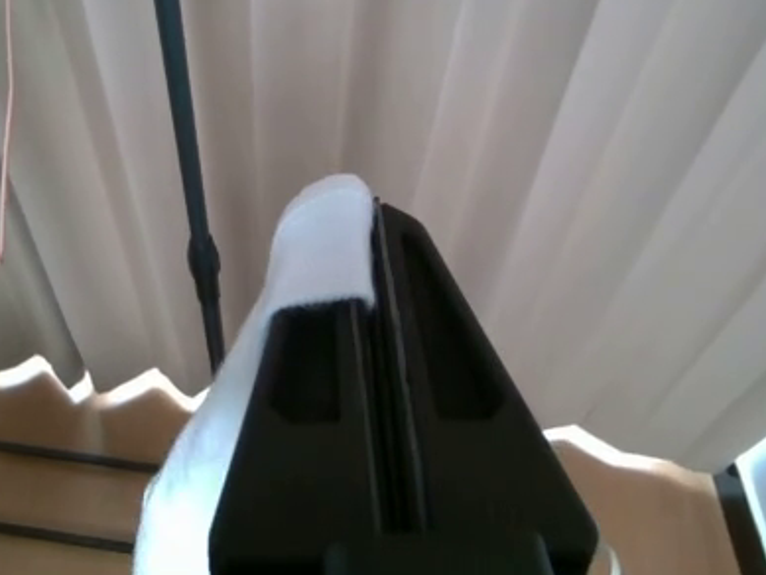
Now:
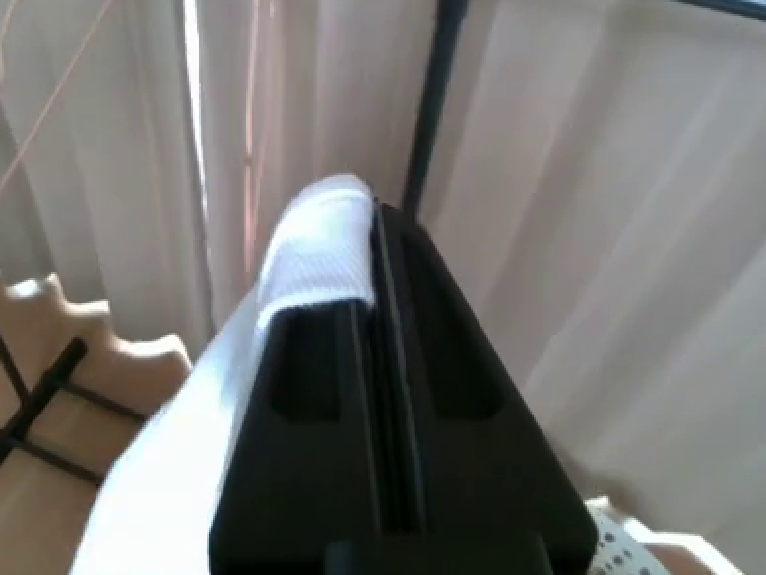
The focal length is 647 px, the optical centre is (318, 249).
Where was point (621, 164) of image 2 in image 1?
[408, 80]
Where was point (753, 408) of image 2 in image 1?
[584, 293]
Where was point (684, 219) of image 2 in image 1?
[477, 124]
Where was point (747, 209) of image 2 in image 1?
[527, 102]
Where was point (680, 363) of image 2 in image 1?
[512, 265]
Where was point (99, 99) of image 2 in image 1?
out of view
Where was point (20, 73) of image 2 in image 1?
out of view
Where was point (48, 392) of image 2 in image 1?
out of view
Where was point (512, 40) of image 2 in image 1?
out of view
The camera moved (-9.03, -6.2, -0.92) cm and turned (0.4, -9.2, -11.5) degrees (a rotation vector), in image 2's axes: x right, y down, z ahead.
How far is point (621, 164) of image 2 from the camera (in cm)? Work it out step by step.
Same point in image 1: (408, 80)
Lens distortion: small
Without the rotation = (408, 80) rotated by (-0.4, 9.2, 11.5) degrees = (550, 111)
Parallax in x = 550 - 621 = -71 px
Pixels from centre = 550 - 318 = 232 px
Depth = (focal length · move right - pixels from centre · move ahead) / parallax = (647 · (-9.03) - 232 · (-0.92)) / (-71) = (-5842.41 - (-213.44)) / (-71) = -5628.97 / (-71) = 79.3 cm
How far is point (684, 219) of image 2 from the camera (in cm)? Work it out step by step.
Same point in image 1: (477, 124)
Lens distortion: small
Without the rotation = (477, 124) rotated by (-0.4, 9.2, 11.5) degrees = (615, 168)
Parallax in x = 615 - 684 = -69 px
Pixels from centre = 615 - 318 = 297 px
Depth = (focal length · move right - pixels from centre · move ahead) / parallax = (647 · (-9.03) - 297 · (-0.92)) / (-69) = (-5842.41 - (-273.24)) / (-69) = -5569.17 / (-69) = 80.7 cm
